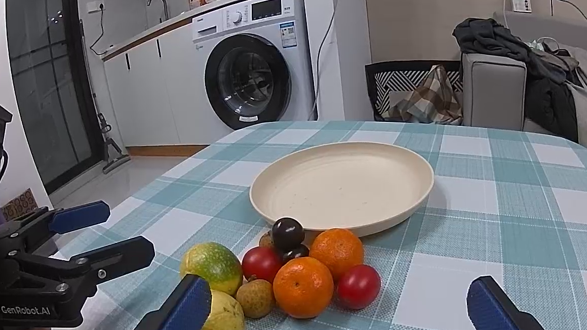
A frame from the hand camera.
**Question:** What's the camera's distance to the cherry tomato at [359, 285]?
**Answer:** approximately 19.7 centimeters

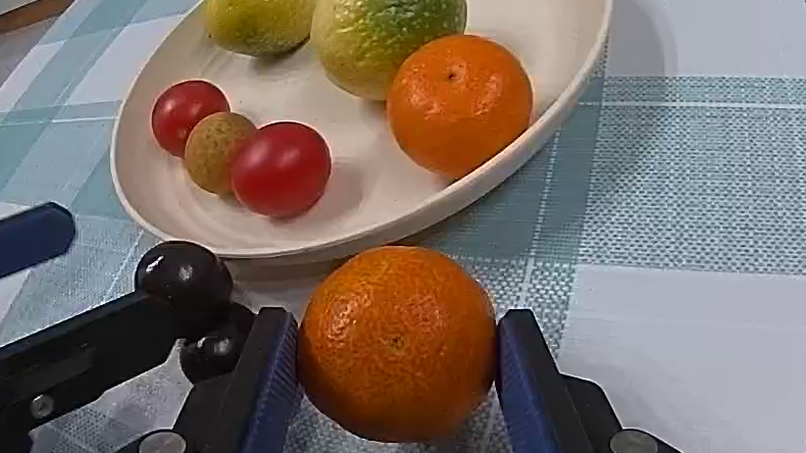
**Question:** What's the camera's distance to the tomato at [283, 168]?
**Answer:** approximately 18.7 centimeters

